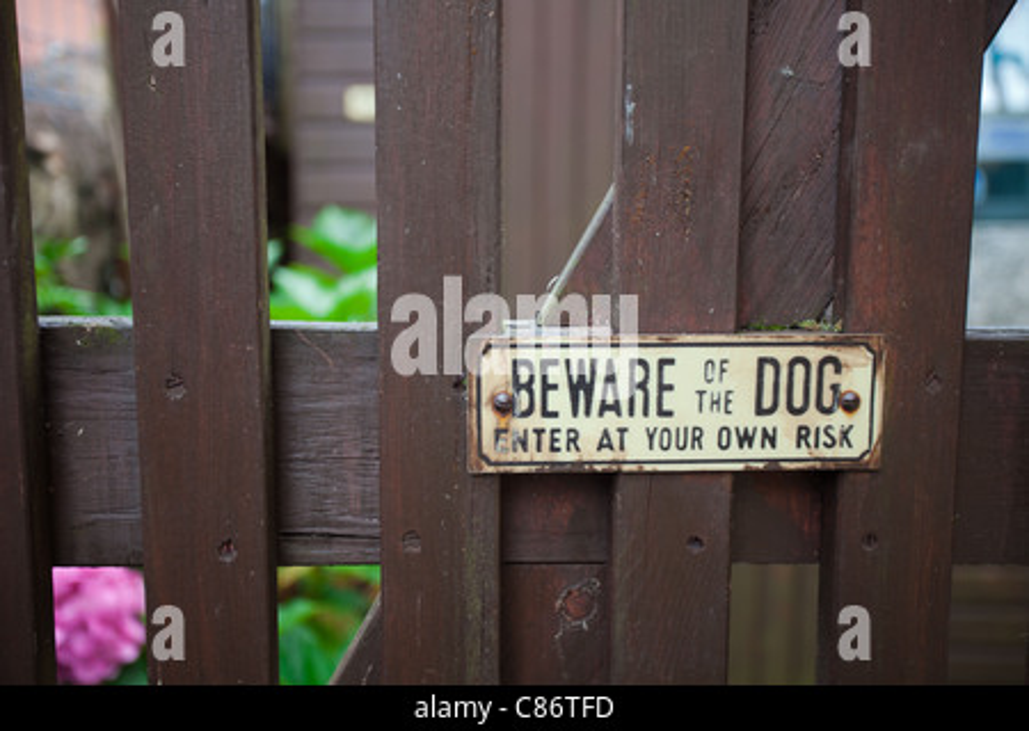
> Roughly how long would you say the rectangular metal sign at [675, 403] is? Round it.
0.24 meters
